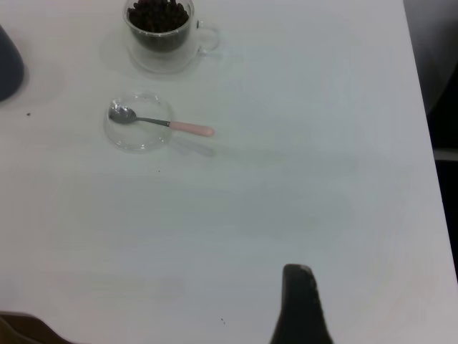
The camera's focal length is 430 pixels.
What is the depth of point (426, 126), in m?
0.559
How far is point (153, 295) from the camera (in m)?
0.442
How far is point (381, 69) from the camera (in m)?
0.599
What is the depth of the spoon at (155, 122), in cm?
54.3
